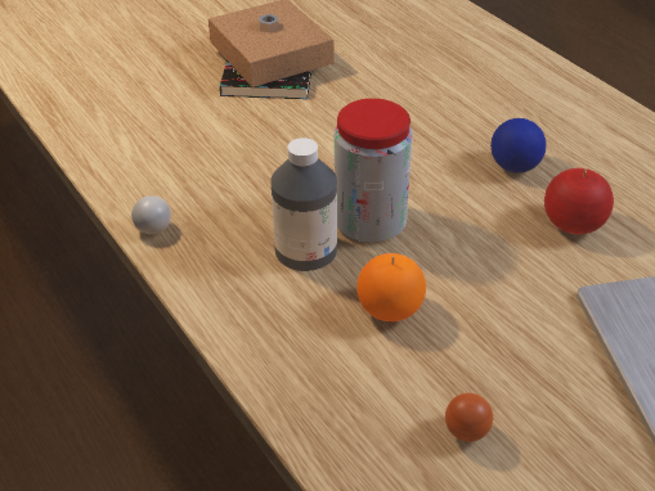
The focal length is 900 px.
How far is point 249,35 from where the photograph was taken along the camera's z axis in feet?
4.05

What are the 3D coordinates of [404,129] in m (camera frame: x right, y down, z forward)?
(0.079, -0.119, 0.916)

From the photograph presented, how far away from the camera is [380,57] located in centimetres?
129.7

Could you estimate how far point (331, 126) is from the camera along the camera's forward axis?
45.98 inches

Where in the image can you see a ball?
(469,417)

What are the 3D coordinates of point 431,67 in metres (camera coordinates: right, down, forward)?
(0.149, -0.255, 1.275)

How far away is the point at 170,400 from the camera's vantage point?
1702mm

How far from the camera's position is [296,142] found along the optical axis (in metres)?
0.91

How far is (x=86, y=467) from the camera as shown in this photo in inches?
62.91

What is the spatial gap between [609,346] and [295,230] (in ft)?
1.10

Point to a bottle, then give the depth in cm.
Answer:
[304, 208], 91.0 cm

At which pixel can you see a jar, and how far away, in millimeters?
(372, 169), 925 millimeters

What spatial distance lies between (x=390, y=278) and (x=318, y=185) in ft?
0.40

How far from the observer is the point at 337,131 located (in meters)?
0.94

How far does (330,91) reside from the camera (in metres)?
1.23
